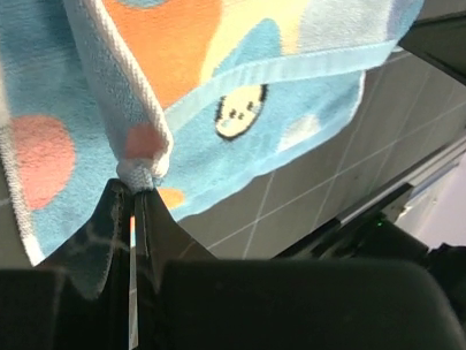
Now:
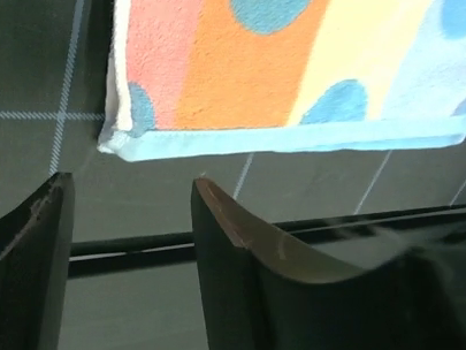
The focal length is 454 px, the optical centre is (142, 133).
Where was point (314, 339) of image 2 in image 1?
on the gripper
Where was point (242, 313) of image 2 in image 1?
on the gripper
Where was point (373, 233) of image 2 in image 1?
hidden
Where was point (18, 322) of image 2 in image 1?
on the gripper
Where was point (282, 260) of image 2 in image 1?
on the gripper
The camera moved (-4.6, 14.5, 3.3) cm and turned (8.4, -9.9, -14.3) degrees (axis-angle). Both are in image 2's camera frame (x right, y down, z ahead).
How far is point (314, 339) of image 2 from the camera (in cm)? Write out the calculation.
In image 1: it moves with the camera, so can't triangulate
Depth by eye ≈ 5.5 cm
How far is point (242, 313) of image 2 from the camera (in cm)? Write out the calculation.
In image 1: it moves with the camera, so can't triangulate
Depth by eye ≈ 8.2 cm
